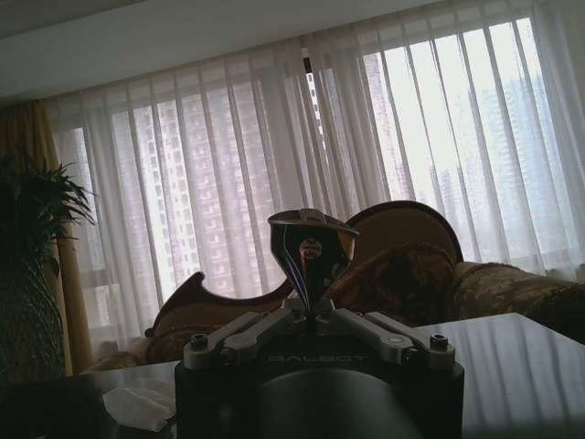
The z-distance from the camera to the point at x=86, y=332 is 2.50 m.
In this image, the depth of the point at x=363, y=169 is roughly 2.37 m.
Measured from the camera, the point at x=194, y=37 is 2.05 m away.
